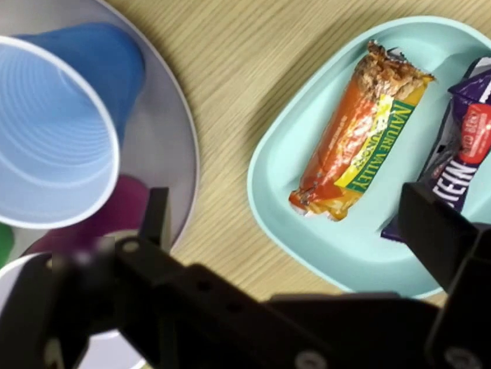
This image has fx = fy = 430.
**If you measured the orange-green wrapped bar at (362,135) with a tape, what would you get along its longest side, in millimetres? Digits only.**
117

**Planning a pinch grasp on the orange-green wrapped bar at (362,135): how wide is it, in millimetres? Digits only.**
43

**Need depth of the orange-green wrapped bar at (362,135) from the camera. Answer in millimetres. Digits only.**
276

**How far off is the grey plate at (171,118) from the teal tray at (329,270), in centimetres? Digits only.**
17.2

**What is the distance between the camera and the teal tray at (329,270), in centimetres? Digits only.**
33.7

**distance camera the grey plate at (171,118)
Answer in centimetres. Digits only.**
30.4

